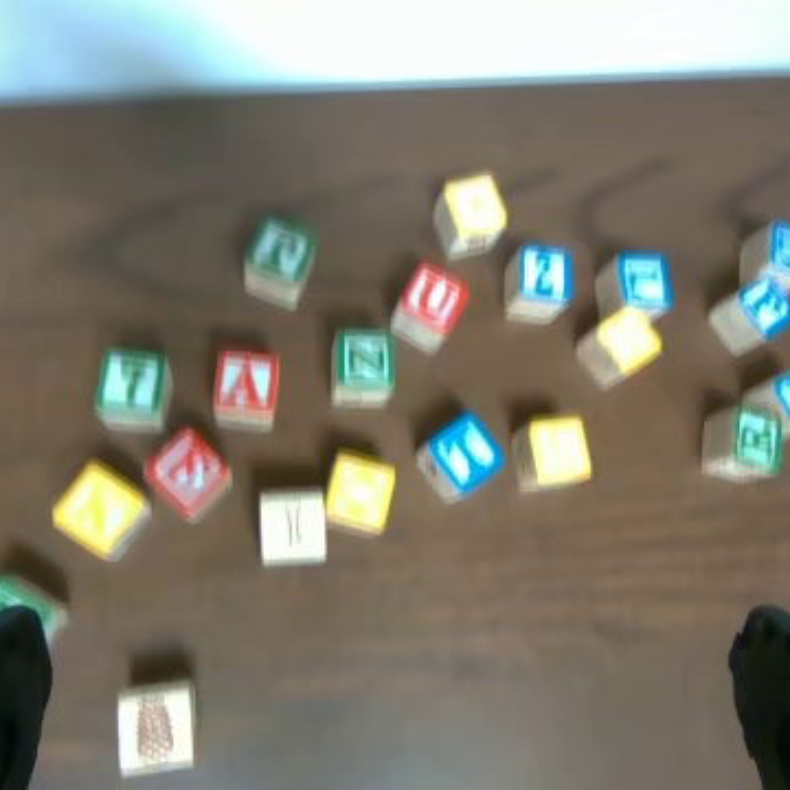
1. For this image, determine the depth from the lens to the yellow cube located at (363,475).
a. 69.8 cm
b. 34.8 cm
b
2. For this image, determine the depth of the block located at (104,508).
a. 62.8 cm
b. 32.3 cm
b
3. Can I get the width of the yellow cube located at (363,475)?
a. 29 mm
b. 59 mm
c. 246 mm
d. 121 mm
a
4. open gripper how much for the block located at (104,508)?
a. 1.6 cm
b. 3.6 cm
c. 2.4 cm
b
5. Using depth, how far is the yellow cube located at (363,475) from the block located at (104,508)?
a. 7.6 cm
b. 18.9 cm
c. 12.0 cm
c
